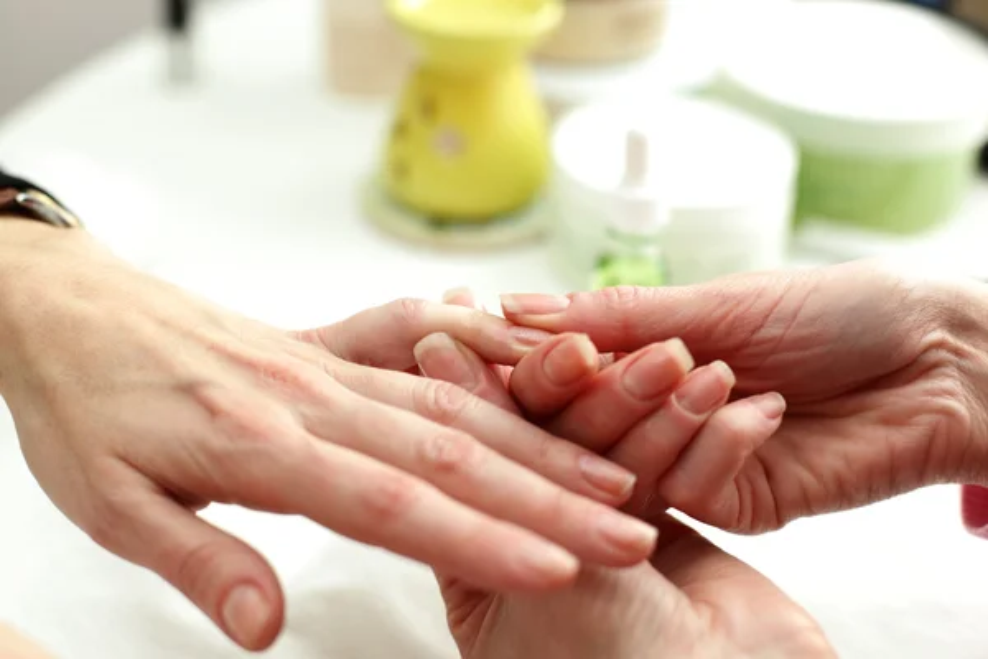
How much jaw opening does the bottle with green liquid near (633,224) require? Report lengths in inches.
The real width of the bottle with green liquid near (633,224) is roughly 1.0 in.
need width of the white container with lid near (695,183)
Report lengths in inches.
For the white container with lid near (695,183), the width is 4.1 in.
In the real world, how long is the bottle cap near (639,191)? Report lengths in inches.
The length of the bottle cap near (639,191) is about 1.7 in.
